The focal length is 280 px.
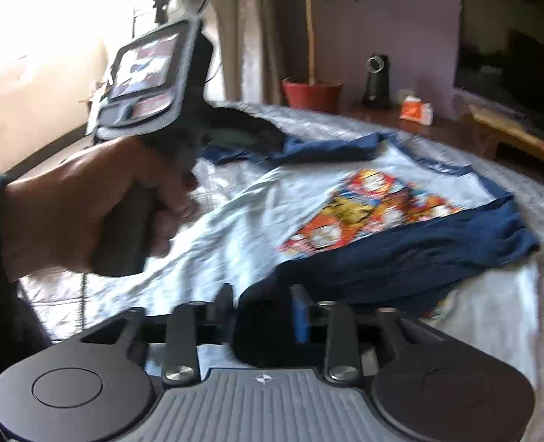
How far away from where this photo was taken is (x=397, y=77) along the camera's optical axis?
3.674 ft

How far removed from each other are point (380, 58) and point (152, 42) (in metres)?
1.11

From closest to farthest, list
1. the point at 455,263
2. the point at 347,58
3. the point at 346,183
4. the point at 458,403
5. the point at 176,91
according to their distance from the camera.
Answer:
the point at 458,403, the point at 176,91, the point at 455,263, the point at 346,183, the point at 347,58

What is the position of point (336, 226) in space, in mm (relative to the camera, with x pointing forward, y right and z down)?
(300, 71, 6)

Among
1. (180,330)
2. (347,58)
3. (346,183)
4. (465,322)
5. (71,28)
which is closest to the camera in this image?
(180,330)

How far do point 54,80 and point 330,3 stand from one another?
2.05 metres

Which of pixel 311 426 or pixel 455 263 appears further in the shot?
pixel 455 263

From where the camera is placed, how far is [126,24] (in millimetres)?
1398

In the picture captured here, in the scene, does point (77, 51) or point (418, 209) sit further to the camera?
point (77, 51)

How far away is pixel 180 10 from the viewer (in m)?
0.88

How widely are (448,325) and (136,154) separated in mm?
277

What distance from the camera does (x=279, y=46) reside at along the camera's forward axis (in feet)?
3.67

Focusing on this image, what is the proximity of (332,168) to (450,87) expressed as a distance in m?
1.11

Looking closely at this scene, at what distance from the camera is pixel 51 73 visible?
4.660 feet

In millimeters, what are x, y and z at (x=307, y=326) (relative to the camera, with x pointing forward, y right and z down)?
(89, 12, 36)

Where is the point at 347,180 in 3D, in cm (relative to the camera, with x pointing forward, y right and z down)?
(36.9, 10.3, -5.6)

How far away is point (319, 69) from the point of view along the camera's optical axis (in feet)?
4.18

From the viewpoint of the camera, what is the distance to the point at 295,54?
48.38 inches

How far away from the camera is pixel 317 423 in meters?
0.04

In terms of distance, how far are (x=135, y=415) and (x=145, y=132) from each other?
0.477 ft

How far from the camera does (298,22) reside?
1123mm

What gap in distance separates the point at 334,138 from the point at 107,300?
452 millimetres

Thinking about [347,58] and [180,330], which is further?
[347,58]
